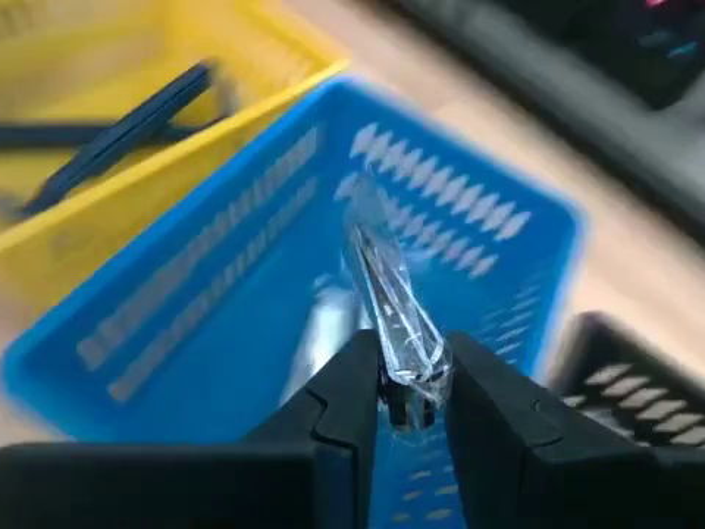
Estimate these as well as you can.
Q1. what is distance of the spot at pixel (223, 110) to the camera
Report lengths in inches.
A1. Around 9.1in

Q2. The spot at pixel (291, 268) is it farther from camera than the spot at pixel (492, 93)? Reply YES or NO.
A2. NO

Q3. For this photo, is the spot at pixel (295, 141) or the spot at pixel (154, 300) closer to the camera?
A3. The spot at pixel (154, 300)

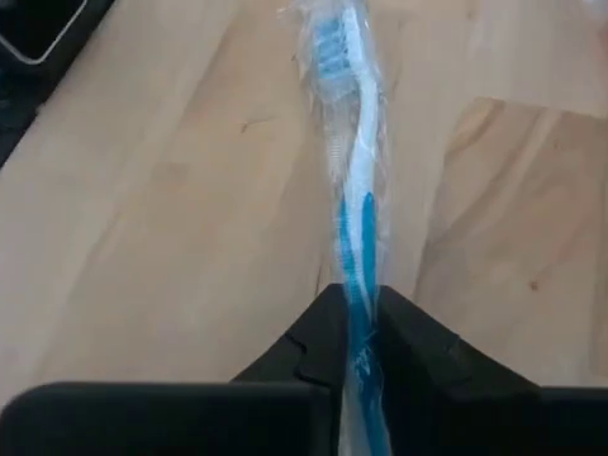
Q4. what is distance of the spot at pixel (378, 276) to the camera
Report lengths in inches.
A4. Around 4.6in

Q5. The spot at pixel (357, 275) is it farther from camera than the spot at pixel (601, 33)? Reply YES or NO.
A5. NO

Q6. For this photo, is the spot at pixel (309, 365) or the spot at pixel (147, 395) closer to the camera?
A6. The spot at pixel (147, 395)

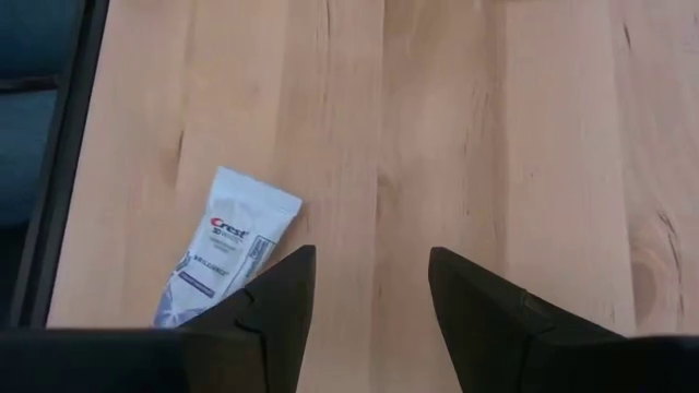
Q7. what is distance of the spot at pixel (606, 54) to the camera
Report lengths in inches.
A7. Around 5.6in

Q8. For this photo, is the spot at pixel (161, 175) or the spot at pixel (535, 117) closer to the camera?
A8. The spot at pixel (535, 117)

